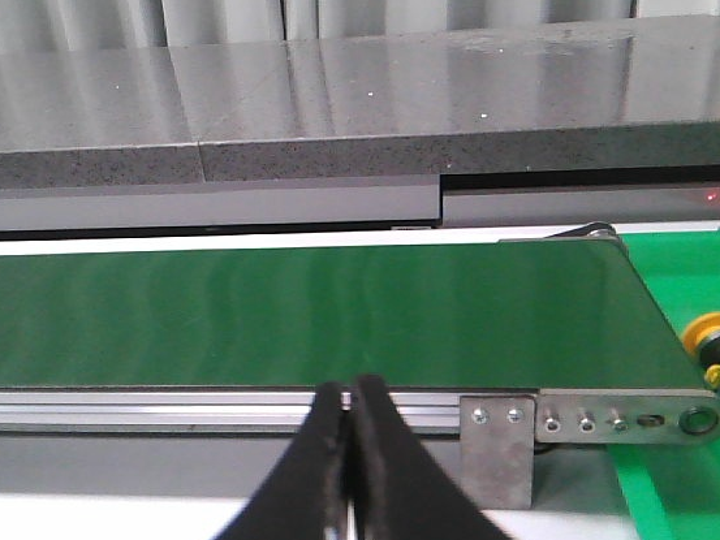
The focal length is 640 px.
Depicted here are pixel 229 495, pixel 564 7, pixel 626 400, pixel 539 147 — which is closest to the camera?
pixel 626 400

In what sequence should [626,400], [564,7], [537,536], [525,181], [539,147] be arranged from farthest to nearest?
[564,7]
[525,181]
[539,147]
[537,536]
[626,400]

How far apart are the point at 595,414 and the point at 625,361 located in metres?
0.034

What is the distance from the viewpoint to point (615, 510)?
319 millimetres

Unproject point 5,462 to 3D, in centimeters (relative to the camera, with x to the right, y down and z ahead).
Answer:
(-20.4, 11.1, 37.1)

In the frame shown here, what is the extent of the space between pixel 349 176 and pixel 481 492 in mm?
339

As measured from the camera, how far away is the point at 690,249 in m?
0.493

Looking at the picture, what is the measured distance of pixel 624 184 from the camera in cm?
59.2

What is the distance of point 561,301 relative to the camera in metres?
0.356

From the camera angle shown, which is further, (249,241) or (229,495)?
(249,241)

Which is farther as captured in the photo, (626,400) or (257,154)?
(257,154)

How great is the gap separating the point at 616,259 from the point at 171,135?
16.56 inches

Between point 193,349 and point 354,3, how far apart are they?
976mm

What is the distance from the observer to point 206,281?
15.79 inches

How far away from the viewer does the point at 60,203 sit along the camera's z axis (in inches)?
25.01

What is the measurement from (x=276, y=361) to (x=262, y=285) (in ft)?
0.263

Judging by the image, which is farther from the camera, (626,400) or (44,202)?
(44,202)

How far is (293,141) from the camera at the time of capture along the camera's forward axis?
577 mm

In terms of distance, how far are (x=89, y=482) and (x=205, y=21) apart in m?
1.037

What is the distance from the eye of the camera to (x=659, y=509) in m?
0.281

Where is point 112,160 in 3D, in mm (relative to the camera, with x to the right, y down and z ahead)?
(-233, -103, 598)

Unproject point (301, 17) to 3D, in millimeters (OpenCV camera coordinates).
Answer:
(-106, -457, 1151)

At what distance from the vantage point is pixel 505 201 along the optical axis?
0.604 m
